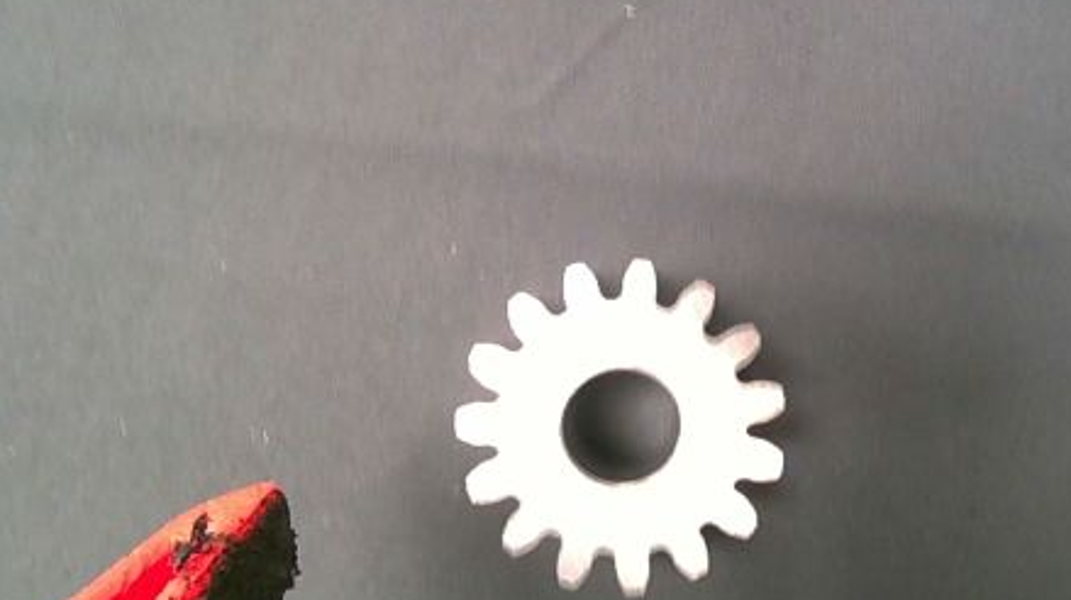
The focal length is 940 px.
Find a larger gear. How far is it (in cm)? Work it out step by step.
Location: (625, 330)
Opposite edges: (454, 421), (747, 431)
Size in pixels = sqrt((747 - 454)^2 + (431 - 421)^2) = 293 px
Physical size: about 3.9 cm
Distance from the camera = focal length * physical size / size in pixels = 940 * 3.9 / 293 = 12.5 cm
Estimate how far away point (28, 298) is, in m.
0.143
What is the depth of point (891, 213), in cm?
14.4
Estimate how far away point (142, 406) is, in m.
0.142
